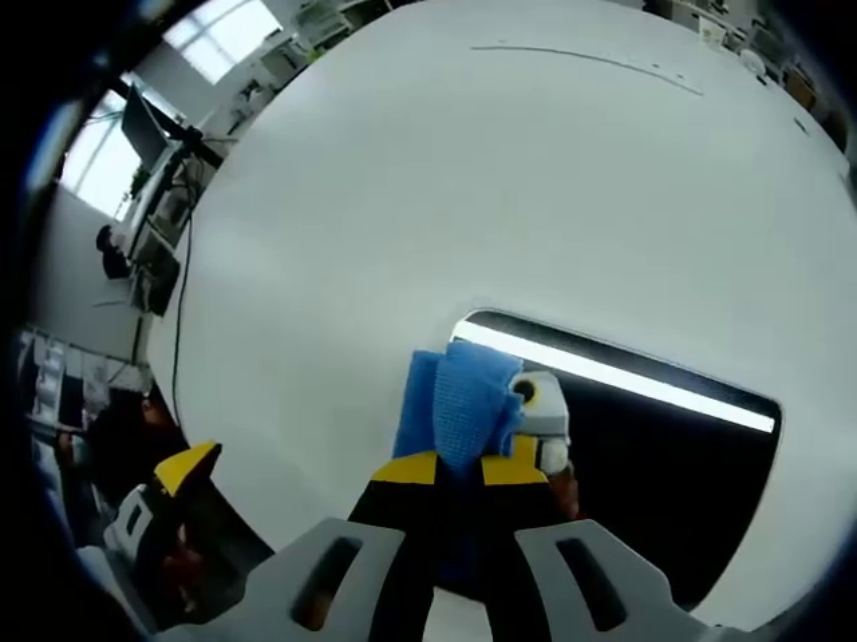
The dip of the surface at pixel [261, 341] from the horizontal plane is 0 deg.
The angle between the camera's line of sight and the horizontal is 66 deg.
